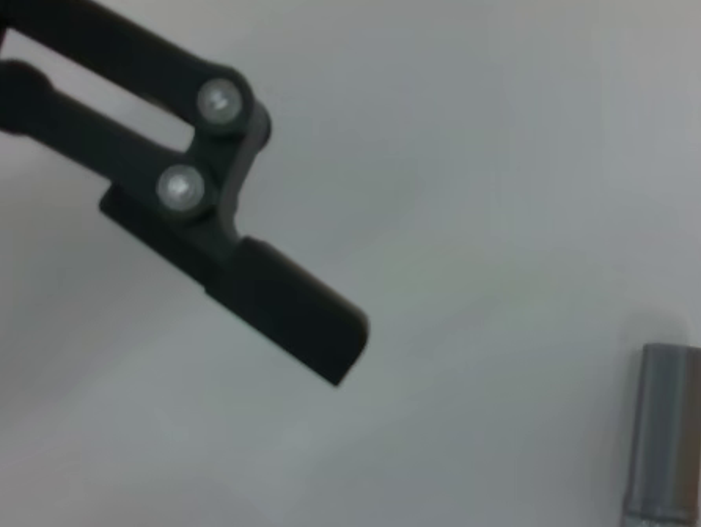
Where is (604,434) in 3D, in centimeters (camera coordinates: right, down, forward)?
(5.0, 3.4, 18.4)

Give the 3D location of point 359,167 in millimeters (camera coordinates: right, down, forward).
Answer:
(2, -20, 199)

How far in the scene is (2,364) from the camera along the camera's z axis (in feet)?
0.656

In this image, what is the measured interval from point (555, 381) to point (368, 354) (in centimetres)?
3.8

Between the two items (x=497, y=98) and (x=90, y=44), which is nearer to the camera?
(x=90, y=44)

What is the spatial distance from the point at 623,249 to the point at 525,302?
0.022 metres

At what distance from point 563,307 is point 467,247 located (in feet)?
0.075

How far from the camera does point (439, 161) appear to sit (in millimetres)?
197

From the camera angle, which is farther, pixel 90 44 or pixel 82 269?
pixel 82 269

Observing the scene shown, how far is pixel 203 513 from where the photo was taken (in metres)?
0.190

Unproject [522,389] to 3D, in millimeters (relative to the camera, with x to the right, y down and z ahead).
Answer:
(34, 25, 187)

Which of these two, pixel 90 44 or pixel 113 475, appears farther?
pixel 113 475

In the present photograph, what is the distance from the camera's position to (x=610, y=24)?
19.7 centimetres

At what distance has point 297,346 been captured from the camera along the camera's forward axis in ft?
0.320

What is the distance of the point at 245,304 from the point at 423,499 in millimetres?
101

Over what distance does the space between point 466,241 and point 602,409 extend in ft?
0.142

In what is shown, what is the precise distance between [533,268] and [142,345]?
3.21 inches

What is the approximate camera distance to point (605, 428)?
0.184 m

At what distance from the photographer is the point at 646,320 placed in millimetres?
187

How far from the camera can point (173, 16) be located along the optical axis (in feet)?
0.682

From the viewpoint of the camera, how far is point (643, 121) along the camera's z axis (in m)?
0.194
